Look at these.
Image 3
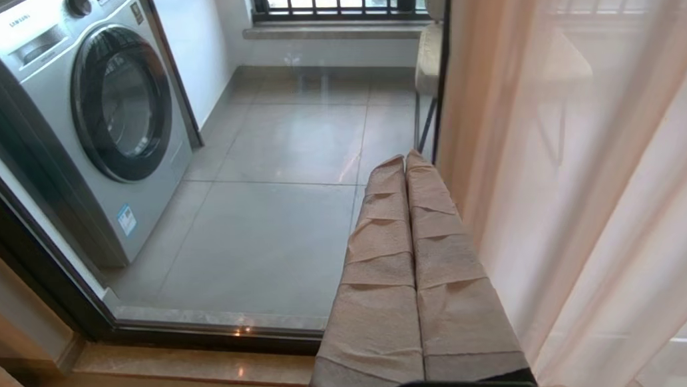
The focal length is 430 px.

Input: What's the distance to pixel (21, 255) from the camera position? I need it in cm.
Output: ~95 cm
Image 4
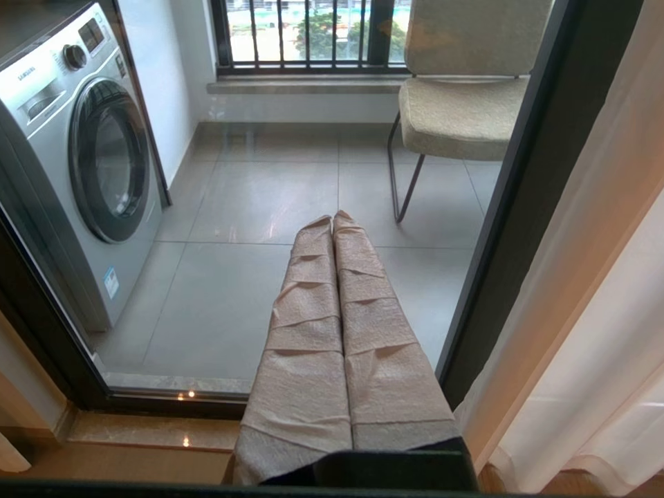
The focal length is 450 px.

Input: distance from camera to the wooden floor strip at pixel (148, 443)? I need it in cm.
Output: ~105 cm
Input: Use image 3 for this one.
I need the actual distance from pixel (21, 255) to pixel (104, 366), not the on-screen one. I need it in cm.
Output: ~39 cm
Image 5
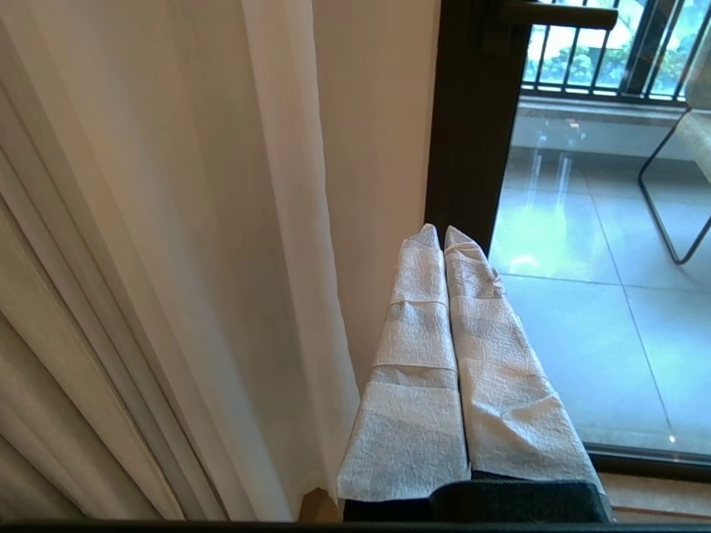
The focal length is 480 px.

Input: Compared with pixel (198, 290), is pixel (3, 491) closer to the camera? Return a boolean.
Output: false
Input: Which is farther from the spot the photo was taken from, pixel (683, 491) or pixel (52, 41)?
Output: pixel (683, 491)
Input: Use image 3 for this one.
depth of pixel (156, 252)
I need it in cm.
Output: ~142 cm
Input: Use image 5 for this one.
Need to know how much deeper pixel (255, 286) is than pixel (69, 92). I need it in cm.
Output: ~25 cm
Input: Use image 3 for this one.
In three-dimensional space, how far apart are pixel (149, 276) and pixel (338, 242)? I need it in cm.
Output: ~59 cm
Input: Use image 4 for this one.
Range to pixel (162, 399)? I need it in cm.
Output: ~110 cm
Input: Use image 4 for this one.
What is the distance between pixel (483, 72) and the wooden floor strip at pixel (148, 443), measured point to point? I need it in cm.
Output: ~153 cm
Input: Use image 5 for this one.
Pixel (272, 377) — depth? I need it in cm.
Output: ~77 cm
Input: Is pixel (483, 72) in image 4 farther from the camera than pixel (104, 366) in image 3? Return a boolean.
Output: true
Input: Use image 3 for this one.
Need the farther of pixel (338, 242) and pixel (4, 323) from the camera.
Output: pixel (338, 242)
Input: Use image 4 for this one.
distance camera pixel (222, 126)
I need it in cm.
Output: ~196 cm
